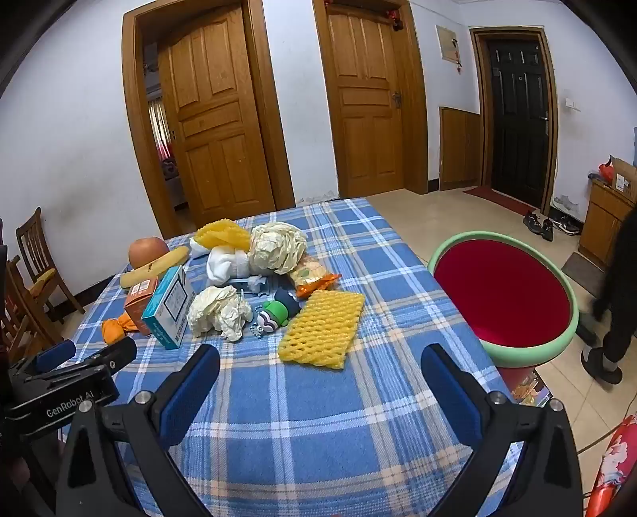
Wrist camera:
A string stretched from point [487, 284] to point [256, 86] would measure 1765 mm.
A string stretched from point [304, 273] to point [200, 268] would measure 185 mm.
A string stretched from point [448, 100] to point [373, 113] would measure 849 mm.
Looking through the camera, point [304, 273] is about 258 mm away.
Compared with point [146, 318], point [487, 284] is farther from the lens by 190 mm.
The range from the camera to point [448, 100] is 1663 mm.
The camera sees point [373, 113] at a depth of 1756 mm.
